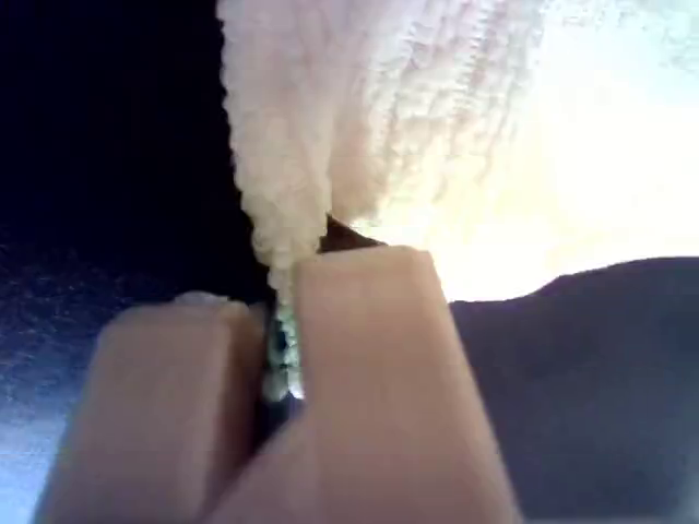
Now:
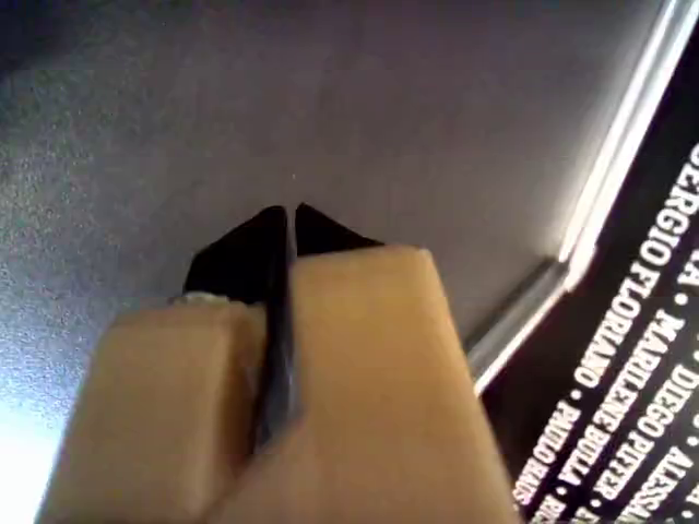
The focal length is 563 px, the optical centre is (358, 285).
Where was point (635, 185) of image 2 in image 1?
out of view
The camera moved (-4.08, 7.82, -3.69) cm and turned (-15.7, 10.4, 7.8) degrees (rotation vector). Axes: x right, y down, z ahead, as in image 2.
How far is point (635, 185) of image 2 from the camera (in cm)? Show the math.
Same point in image 1: out of view, so can't triangulate
Depth ≈ 56.6 cm
